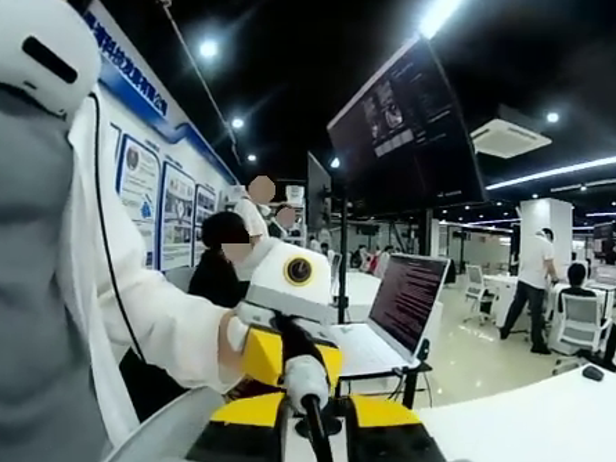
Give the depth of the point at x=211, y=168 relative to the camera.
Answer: Approximately 3.84 m.
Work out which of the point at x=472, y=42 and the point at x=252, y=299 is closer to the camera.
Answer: The point at x=252, y=299 is nearer the lens.
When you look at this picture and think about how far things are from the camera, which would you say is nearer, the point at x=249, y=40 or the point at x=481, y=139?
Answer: The point at x=249, y=40 is closest.
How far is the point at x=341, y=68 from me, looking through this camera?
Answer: 2.56 m from the camera.
